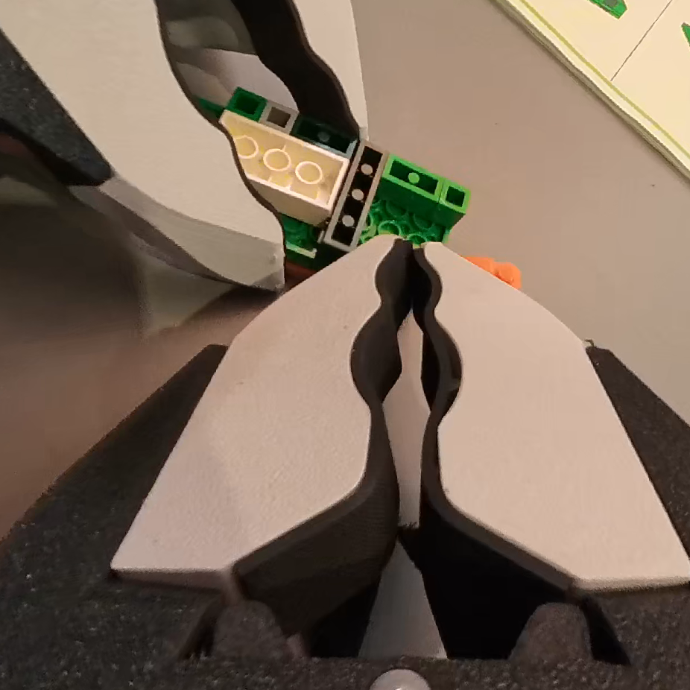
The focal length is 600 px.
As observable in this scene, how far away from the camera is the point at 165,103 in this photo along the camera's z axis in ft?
0.355

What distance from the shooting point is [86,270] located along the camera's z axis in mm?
146

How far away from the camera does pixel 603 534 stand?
2.63 inches

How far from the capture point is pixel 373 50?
187mm

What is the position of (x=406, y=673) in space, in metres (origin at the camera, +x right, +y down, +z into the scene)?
(0.006, 0.028, 0.054)

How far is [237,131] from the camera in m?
0.147

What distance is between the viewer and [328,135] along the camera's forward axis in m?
0.149

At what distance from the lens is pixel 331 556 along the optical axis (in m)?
0.071

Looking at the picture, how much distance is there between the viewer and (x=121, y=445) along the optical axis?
0.271 feet

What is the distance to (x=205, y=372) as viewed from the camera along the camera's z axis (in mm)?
93
